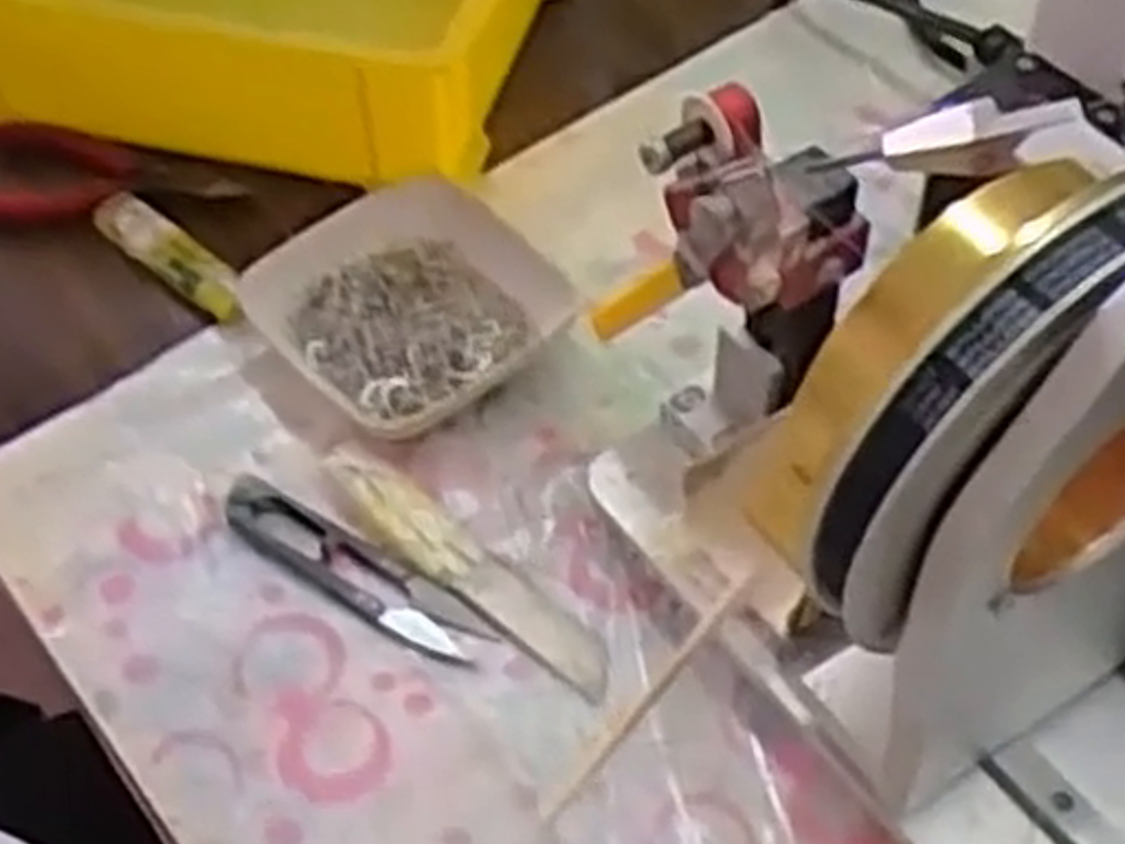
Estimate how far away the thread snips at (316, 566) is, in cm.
51.6
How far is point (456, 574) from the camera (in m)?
0.507
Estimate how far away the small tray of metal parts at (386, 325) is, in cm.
56.8
